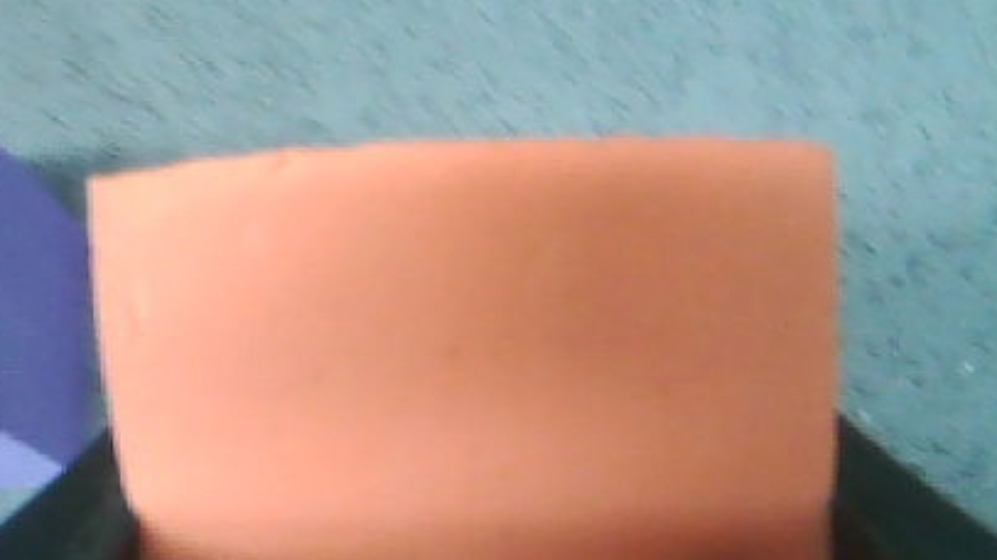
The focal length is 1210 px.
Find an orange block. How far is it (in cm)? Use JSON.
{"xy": [477, 411], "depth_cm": 9.1}
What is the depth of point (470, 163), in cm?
9.3
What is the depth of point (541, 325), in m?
0.092
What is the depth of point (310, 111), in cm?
30.4
